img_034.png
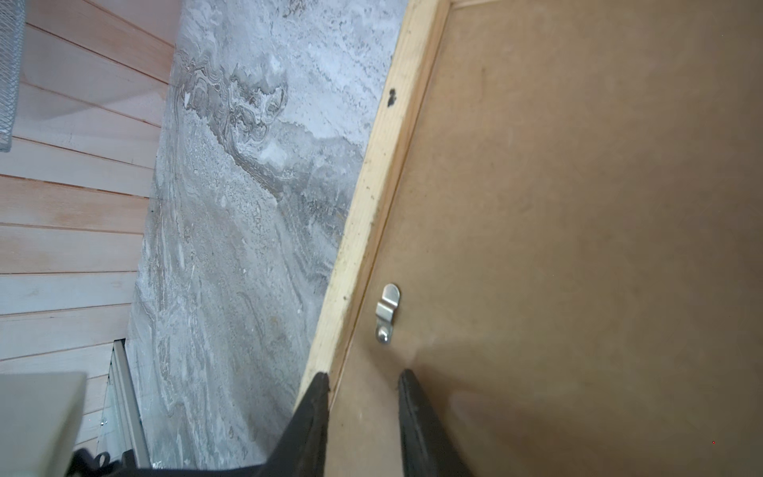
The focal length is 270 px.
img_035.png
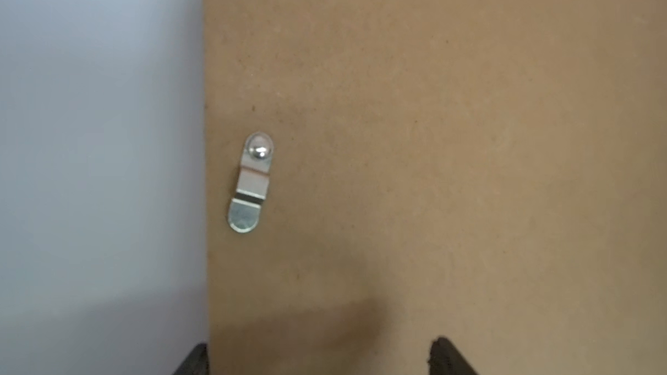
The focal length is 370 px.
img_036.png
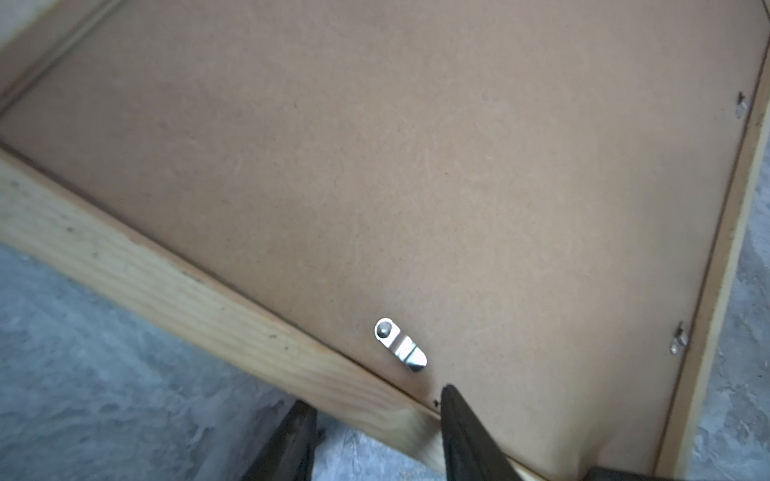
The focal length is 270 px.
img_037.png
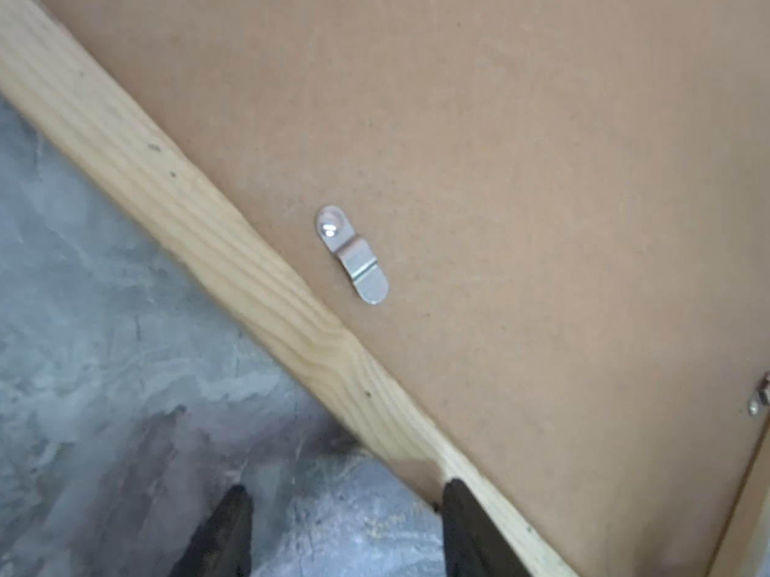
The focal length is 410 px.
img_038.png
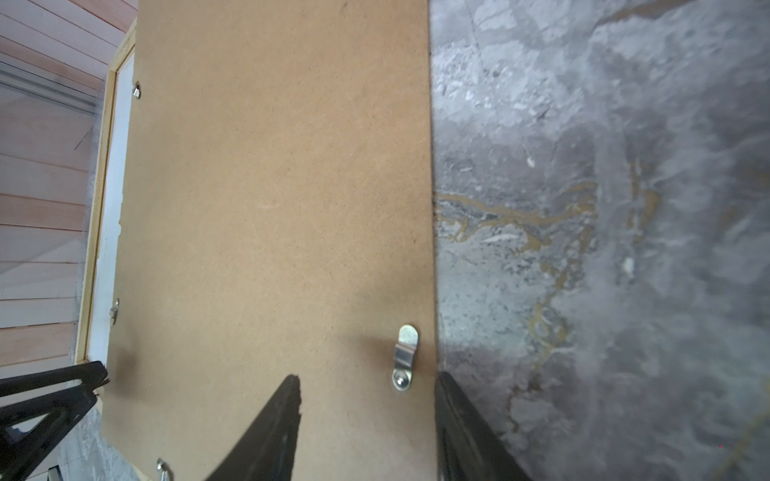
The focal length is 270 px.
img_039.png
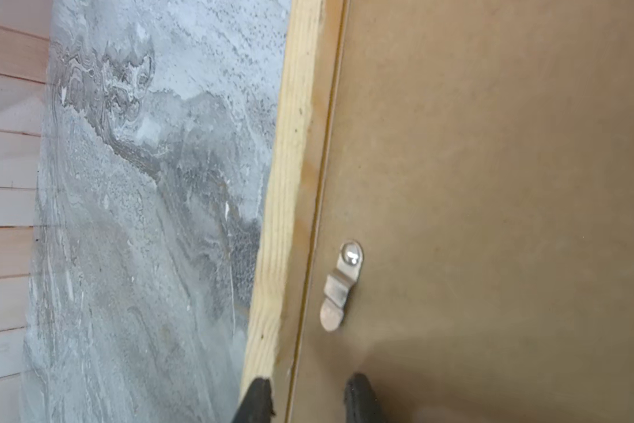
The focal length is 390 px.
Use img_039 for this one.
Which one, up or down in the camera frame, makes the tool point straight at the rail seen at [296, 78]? Up
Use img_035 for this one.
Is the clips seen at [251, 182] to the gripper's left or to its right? Left
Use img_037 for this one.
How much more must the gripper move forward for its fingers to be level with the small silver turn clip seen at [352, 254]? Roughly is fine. ~3 cm
